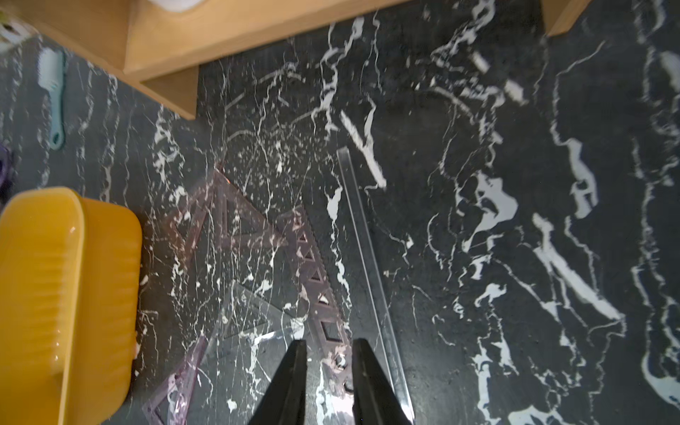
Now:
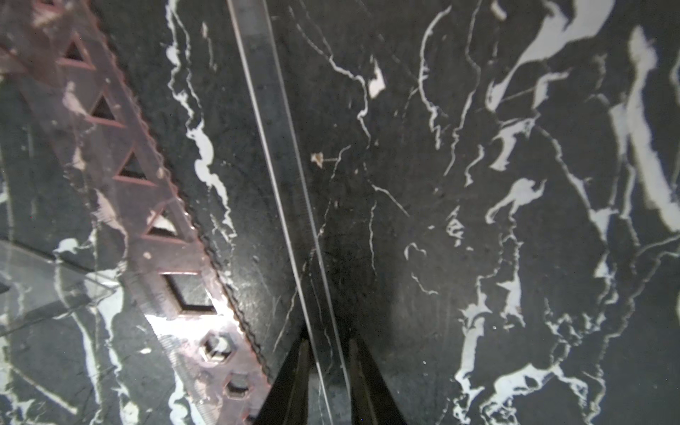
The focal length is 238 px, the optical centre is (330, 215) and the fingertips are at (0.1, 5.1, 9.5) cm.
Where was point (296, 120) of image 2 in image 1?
[377, 258]
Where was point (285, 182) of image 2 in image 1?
[372, 283]
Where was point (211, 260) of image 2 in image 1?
[341, 316]
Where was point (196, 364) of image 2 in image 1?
[331, 370]
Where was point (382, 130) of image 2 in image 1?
[414, 261]
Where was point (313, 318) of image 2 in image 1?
[387, 351]
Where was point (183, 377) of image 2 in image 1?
[324, 377]
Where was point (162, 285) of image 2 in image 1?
[320, 327]
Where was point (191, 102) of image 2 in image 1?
[337, 252]
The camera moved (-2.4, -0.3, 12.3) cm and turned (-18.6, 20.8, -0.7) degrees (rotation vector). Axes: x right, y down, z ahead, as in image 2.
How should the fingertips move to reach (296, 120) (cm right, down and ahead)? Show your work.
In image 1: (377, 258)
Lens distortion: small, but non-square pixels can throw off triangulation
Depth: about 8.2 cm
Right of the camera: about -1.1 cm
Down from the camera: about -3.1 cm
Offset = (right, down, depth) - fingertips = (-1.1, -3.1, 8.2) - (0.1, 5.1, 9.5) = (-1.2, -8.2, -1.3) cm
Is that point where the fingertips would close? no
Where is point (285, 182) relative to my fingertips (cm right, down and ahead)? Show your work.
In image 1: (372, 283)
Lens distortion: small, but non-square pixels can throw off triangulation
Depth: about 8.6 cm
Right of the camera = (x - centre x) * depth / focal length = (285 - 330) * 8.6 / 238 = -1.6 cm
Down from the camera = (y - centre y) * depth / focal length = (182 - 215) * 8.6 / 238 = -1.2 cm
Offset = (right, down, depth) - fingertips = (-1.6, -1.2, 8.6) - (0.1, 5.1, 9.5) = (-1.7, -6.3, -0.9) cm
Is that point where the fingertips would close? no
